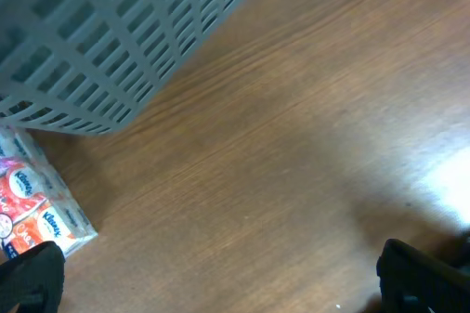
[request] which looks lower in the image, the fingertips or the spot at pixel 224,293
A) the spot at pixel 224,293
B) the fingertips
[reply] A
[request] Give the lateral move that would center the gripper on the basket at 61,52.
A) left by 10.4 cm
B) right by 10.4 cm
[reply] A
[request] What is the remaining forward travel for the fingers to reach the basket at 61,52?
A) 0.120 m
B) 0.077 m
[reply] A
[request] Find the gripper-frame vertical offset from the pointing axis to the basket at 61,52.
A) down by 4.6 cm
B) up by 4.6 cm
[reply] B
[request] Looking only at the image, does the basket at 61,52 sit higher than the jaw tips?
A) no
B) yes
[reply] B
